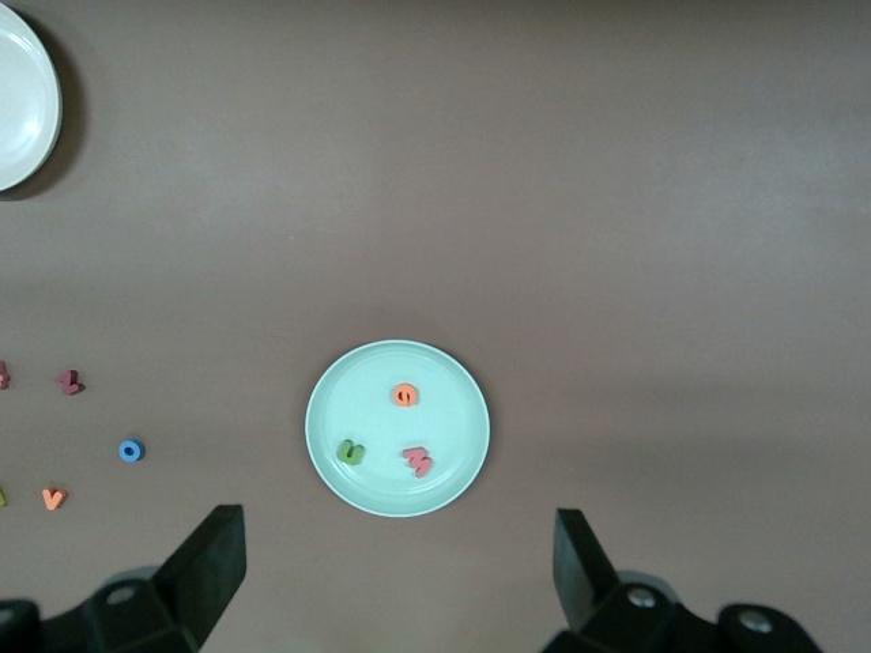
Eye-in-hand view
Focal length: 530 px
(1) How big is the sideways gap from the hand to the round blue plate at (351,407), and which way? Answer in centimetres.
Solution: Left: 8.2 cm.
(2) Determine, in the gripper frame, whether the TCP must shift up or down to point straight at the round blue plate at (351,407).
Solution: Down.
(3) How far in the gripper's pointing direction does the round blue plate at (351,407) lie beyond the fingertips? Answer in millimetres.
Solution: 414 mm.
